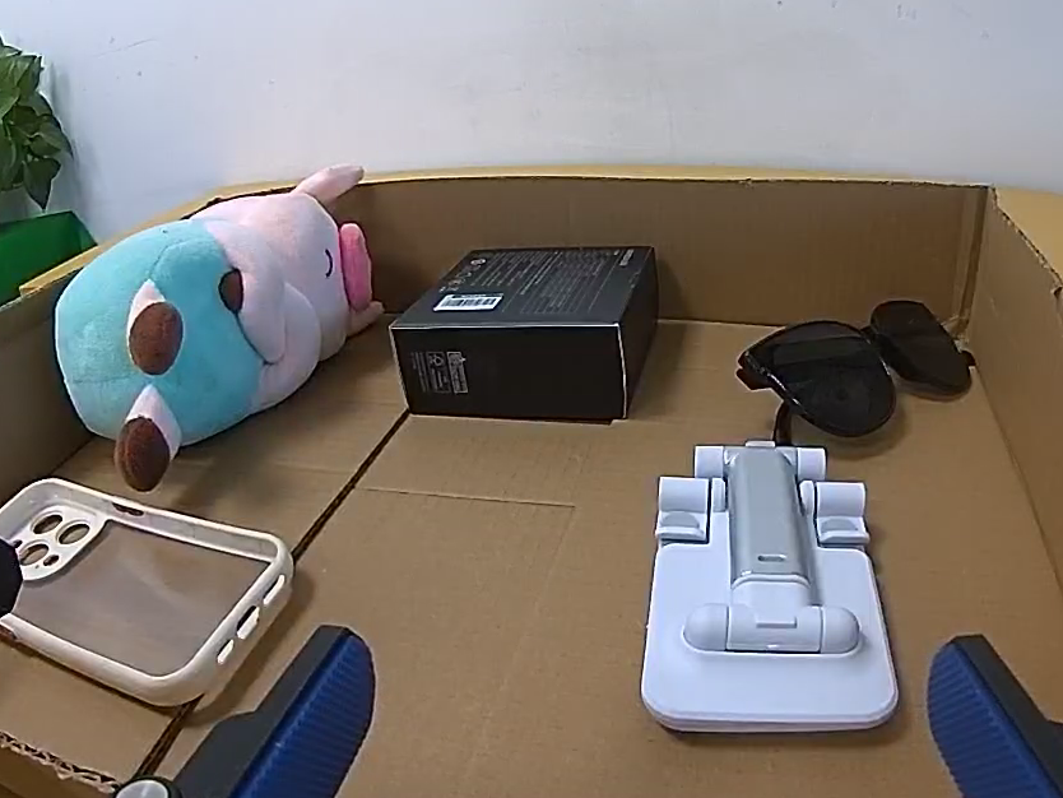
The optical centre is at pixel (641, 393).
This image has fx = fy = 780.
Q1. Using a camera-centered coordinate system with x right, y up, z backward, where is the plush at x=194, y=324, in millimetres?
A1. (-178, 38, -269)

